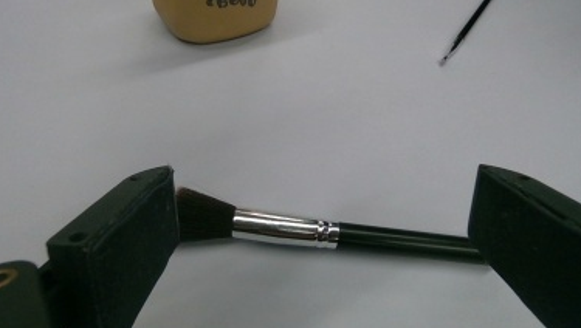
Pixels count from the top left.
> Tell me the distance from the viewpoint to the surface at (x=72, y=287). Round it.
about 6 cm
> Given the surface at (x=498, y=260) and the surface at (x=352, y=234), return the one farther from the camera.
the surface at (x=352, y=234)
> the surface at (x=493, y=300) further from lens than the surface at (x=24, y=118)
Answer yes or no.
no
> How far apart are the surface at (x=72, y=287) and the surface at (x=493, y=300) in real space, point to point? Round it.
about 16 cm
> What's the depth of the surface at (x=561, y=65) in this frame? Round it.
about 25 cm
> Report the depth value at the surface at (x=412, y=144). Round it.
about 19 cm
